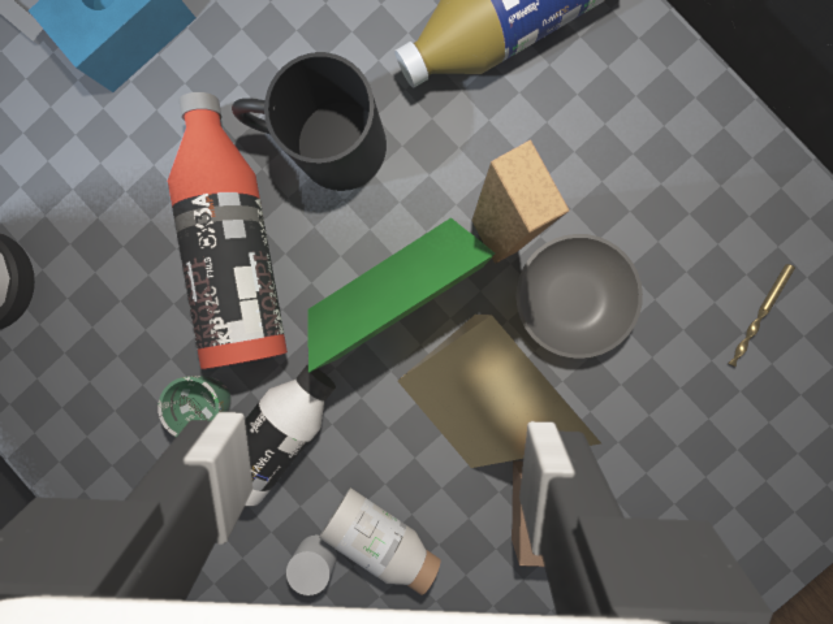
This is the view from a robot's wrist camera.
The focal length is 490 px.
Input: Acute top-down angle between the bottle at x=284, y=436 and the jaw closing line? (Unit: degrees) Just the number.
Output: 52
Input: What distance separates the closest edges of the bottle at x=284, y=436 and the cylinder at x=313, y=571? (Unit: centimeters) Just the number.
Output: 5.0
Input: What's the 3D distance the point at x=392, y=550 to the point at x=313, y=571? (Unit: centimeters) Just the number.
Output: 7.1
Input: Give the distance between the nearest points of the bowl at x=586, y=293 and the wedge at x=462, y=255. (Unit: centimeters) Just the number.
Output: 2.8
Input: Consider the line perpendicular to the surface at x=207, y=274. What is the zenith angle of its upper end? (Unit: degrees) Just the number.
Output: 6
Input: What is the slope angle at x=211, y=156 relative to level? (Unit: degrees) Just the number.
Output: 36
